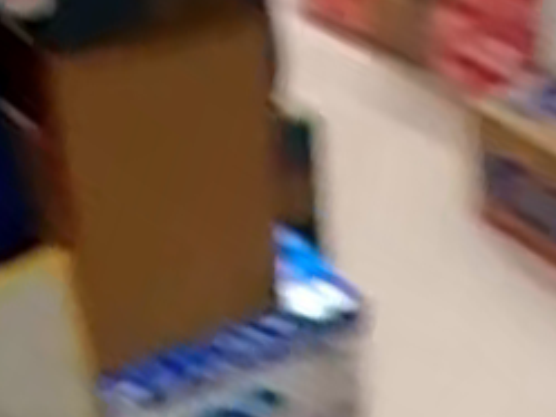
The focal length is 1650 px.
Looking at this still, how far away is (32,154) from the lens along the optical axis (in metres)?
1.297

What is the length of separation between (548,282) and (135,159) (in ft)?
3.651

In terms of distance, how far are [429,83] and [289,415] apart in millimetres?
1088

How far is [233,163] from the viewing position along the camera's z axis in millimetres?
1378

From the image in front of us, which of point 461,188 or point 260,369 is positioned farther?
point 461,188

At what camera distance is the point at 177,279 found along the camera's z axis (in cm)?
138.7

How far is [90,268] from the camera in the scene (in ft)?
4.431

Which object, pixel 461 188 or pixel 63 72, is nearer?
pixel 63 72

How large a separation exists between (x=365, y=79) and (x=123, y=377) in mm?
1207

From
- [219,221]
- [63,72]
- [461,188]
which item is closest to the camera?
[63,72]

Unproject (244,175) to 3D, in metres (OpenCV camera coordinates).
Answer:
(-0.028, -0.028, 1.402)

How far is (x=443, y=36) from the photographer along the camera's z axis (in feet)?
8.796

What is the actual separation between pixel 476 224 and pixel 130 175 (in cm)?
116.8

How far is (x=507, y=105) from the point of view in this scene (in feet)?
7.802

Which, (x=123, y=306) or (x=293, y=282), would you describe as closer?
(x=123, y=306)

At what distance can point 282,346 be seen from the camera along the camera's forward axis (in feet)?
4.867

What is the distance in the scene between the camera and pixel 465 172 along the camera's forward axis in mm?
2434

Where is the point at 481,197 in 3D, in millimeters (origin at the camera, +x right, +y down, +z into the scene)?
(296, -16, 2397)

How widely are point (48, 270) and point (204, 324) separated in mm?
188

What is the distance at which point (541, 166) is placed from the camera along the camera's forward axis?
7.536 ft

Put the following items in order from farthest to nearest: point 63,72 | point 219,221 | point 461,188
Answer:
point 461,188
point 219,221
point 63,72

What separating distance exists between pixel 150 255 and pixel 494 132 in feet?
3.678

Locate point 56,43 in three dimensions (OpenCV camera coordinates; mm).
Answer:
(-168, -126, 1260)
